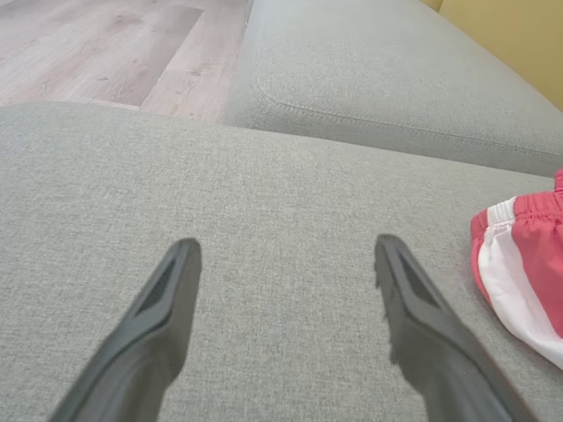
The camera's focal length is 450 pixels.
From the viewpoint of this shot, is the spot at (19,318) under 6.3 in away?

no

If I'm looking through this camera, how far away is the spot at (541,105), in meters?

0.720 m

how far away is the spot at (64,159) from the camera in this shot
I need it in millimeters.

321 mm

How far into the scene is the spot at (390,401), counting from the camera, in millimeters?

198 mm

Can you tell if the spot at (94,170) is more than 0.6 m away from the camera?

no

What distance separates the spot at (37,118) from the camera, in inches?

14.9 in

